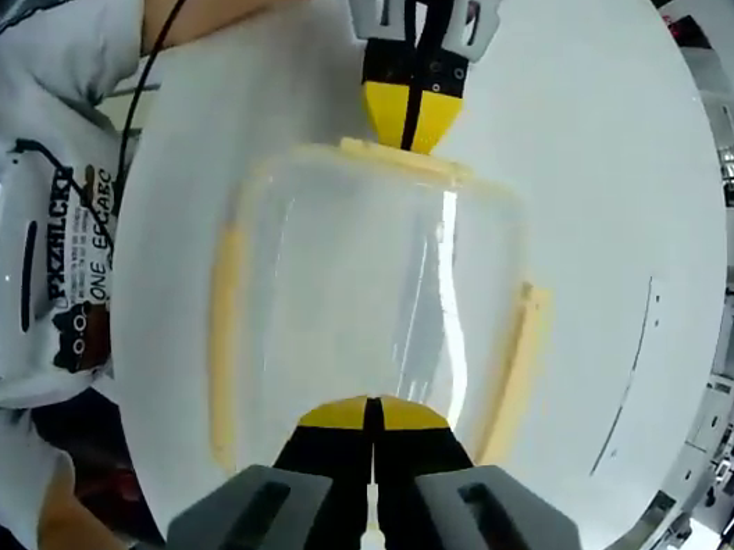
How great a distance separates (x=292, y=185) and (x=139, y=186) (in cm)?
13.3

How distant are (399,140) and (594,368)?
308 millimetres

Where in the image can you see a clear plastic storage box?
(370, 279)

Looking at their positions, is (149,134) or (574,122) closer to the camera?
(149,134)

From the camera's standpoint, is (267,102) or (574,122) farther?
(574,122)

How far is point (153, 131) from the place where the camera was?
0.17 meters

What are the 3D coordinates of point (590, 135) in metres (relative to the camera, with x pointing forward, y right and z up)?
(0.226, 0.245, 0.153)

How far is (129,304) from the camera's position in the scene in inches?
7.10

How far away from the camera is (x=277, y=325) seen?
7.76 inches

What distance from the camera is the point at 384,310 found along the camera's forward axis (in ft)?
0.67

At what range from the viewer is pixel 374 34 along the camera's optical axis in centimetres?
10.0

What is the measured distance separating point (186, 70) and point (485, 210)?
286 mm

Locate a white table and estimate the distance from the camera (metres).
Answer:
(606, 140), 0.230 metres

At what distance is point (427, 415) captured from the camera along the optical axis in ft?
0.30

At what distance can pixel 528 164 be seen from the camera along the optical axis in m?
0.22

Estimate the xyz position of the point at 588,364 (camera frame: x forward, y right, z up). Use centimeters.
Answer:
(23.7, 23.6, -9.7)

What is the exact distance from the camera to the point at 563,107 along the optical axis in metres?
0.22

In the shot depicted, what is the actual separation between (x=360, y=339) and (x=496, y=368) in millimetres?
119
